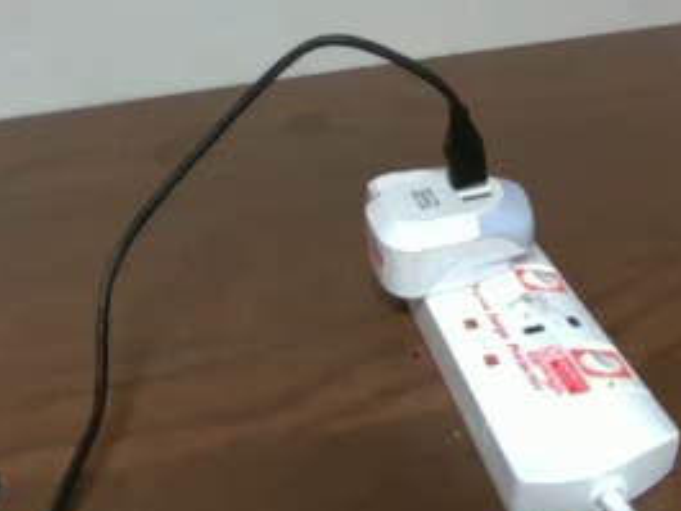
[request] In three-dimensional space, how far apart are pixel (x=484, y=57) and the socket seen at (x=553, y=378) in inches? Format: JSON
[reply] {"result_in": 14.6}
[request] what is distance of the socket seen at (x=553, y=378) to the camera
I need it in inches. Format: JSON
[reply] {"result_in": 11.9}
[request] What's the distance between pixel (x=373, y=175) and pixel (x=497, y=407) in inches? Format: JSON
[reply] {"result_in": 8.6}
